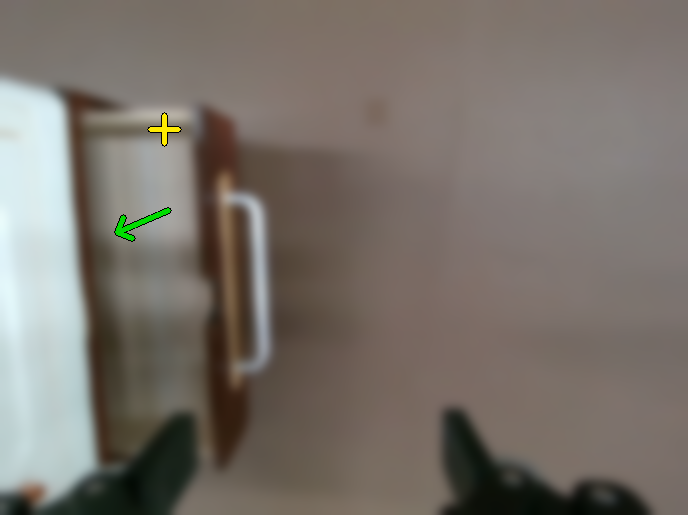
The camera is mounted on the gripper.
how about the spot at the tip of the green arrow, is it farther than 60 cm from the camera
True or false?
False.
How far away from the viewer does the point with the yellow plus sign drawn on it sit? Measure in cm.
Around 36.9 cm.
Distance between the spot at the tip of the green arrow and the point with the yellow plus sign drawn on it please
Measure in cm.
Around 10.5 cm.
